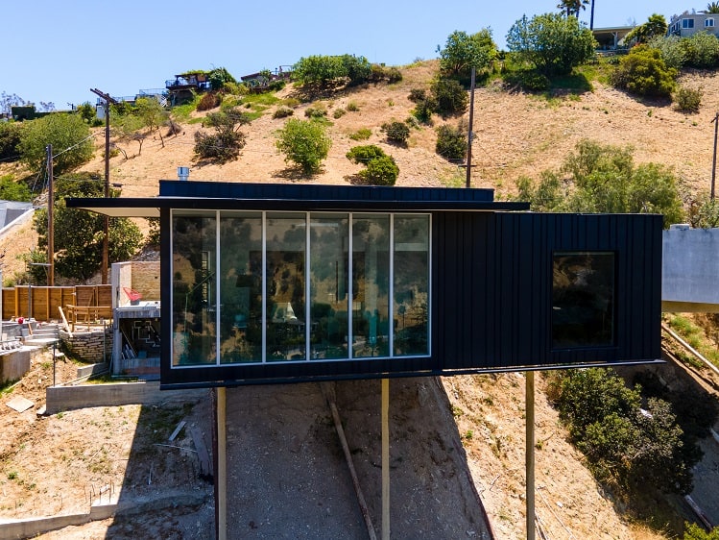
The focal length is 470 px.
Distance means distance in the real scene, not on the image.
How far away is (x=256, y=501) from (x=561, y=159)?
31.9 metres

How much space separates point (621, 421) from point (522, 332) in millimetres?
7240

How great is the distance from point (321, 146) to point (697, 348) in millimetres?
24612

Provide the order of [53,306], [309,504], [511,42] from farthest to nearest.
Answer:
[511,42]
[53,306]
[309,504]

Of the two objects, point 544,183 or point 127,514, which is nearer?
point 127,514

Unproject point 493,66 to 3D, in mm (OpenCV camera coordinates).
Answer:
(13697, -20684, 48171)

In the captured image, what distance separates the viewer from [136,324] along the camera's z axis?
16087 mm

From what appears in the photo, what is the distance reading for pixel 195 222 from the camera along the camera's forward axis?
7675 mm

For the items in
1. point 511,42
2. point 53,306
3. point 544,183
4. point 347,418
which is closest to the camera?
point 347,418

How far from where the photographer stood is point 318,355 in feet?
26.8

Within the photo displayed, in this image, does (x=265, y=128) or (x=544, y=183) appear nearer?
(x=544, y=183)

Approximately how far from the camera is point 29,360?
14.9 m

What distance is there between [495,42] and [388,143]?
23.4m

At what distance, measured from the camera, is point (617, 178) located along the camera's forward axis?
22.2 m

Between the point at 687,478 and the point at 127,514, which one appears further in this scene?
the point at 687,478

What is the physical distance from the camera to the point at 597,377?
1450 centimetres

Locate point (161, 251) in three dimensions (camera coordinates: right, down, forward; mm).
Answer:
(-3143, -298, 7523)

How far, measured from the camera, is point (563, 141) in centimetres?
3679

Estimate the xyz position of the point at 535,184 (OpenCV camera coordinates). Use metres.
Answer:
(11.59, -5.60, 31.19)

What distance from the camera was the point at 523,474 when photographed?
41.6ft

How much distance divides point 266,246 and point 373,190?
214 cm

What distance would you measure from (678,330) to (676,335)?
3.32 ft

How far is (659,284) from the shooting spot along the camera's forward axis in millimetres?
9485
